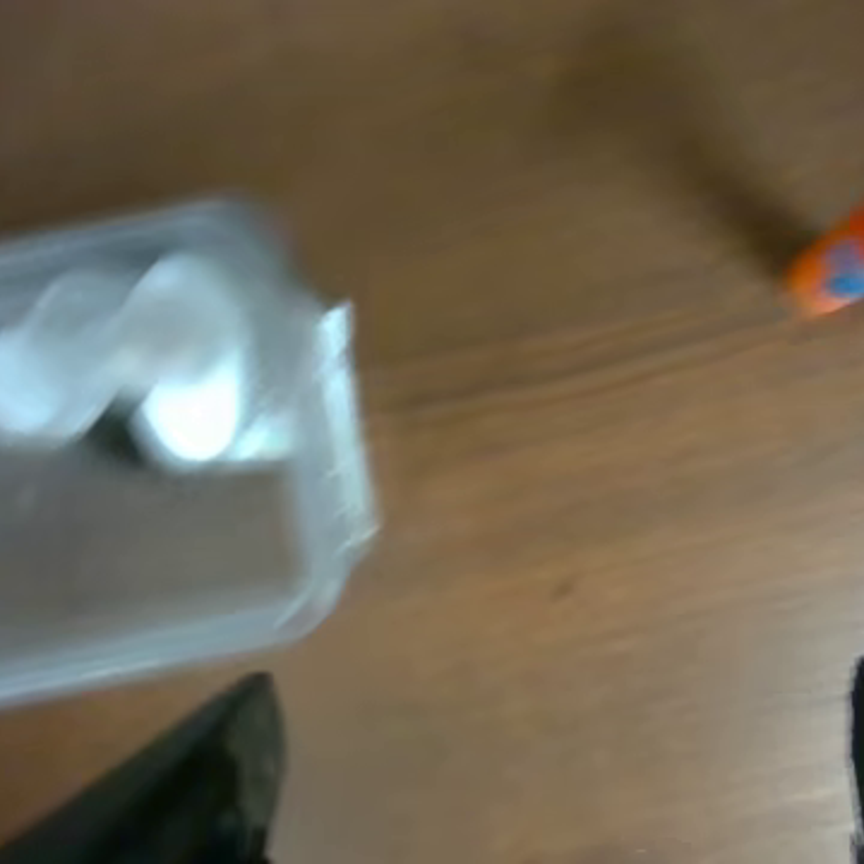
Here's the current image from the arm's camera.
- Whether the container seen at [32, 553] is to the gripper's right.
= no
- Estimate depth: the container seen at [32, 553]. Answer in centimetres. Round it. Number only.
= 33
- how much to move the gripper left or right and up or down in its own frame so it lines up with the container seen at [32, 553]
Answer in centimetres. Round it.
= 22 left / 11 down
